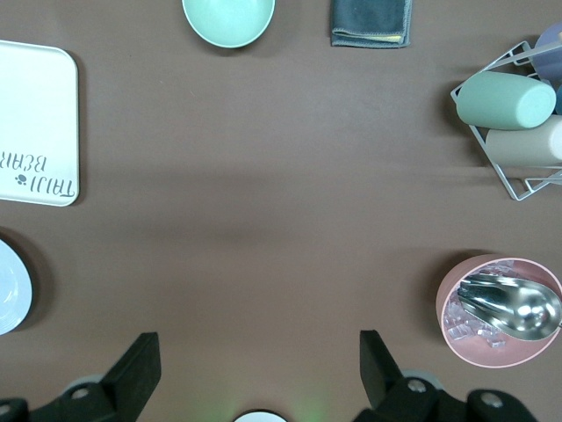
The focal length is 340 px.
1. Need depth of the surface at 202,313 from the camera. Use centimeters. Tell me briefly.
The depth is 65.6 centimetres.
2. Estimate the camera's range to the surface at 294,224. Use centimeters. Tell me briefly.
Approximately 61.3 centimetres.
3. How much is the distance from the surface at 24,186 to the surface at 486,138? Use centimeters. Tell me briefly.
I get 80.5 centimetres.
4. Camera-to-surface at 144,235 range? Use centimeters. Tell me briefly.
That's 62.3 centimetres.
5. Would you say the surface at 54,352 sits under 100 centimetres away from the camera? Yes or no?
Yes
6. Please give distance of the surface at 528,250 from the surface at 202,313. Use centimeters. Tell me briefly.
That's roughly 61.7 centimetres.
